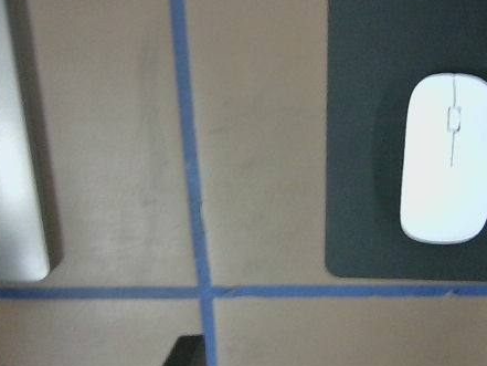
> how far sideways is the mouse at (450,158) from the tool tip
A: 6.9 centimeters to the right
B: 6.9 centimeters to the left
A
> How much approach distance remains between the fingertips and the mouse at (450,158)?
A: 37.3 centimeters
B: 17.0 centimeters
B
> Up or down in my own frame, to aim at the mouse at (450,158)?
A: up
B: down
A
